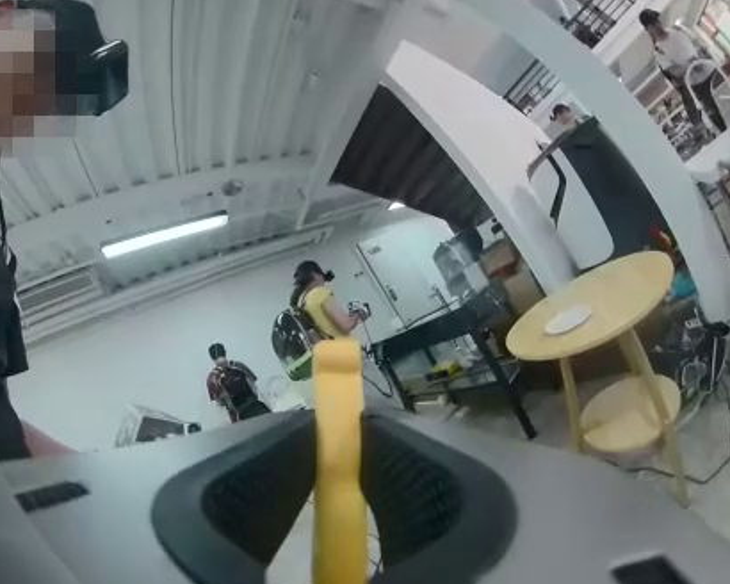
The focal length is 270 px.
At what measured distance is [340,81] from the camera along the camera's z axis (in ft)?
5.49

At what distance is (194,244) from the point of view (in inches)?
105.54

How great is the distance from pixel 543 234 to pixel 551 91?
524.6 centimetres

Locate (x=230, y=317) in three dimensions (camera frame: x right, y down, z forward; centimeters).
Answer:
(-162.5, 32.9, 301.5)

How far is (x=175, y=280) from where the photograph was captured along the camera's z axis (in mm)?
2582

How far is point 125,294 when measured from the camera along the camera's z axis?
7.280ft

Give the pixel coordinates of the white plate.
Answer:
(570, 317)

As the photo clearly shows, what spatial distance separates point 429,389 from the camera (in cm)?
185.4

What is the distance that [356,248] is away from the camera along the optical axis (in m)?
4.17

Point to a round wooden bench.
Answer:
(638, 287)

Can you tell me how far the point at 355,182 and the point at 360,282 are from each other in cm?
156.5

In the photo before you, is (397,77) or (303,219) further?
(303,219)

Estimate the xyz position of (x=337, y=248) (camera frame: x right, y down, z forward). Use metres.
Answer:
(-0.420, -0.673, 4.071)

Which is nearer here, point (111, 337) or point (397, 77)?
point (397, 77)

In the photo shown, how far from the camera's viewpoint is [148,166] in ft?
4.78

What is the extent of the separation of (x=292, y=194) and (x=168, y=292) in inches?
74.43

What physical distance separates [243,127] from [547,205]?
221.8 centimetres

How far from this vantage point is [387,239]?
4582 mm
